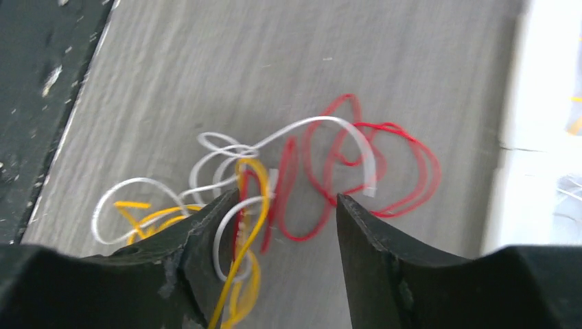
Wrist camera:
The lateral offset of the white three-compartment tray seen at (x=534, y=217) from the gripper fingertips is 15.4 cm to the right.
